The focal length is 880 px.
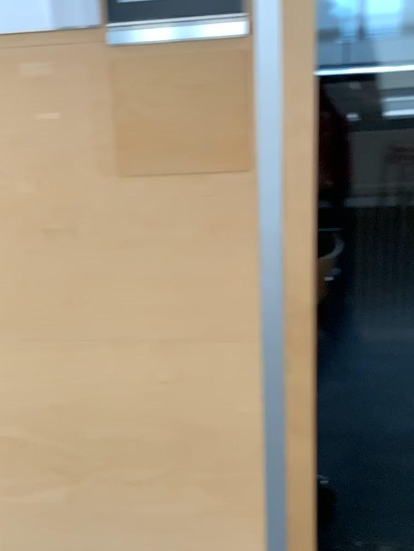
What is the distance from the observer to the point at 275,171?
1447 millimetres

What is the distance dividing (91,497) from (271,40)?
86 centimetres

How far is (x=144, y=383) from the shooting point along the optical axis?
5.04 ft

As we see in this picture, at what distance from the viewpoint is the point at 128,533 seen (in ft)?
5.32

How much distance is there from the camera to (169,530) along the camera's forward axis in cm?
161

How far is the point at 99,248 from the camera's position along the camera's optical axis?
1478 millimetres

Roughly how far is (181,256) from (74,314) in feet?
0.70

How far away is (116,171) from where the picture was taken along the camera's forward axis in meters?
1.44

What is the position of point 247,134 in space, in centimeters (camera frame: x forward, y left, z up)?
(140, -6, 22)

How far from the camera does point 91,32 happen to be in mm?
1379

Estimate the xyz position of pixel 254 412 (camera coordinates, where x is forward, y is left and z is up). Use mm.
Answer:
(1519, -83, -237)

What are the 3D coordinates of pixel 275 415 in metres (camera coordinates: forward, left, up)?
(1.56, -0.12, -0.25)

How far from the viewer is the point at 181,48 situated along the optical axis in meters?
1.37

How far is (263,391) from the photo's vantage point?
4.94 feet
